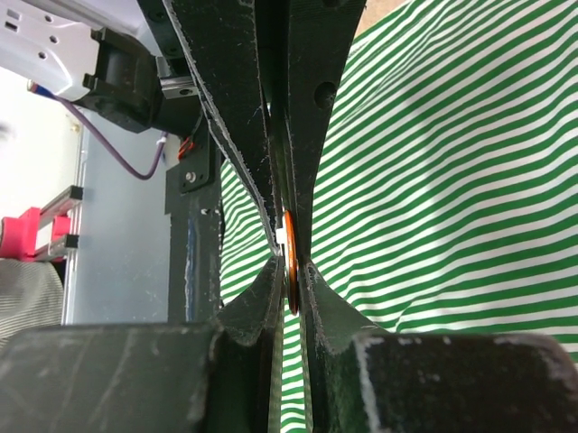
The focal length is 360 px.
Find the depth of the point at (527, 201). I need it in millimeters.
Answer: 198
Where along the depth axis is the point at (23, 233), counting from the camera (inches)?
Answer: 34.6
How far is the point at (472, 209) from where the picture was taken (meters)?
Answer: 0.213
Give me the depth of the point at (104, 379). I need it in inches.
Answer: 1.2
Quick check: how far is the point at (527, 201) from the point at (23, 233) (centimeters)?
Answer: 106.2
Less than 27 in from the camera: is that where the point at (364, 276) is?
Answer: yes
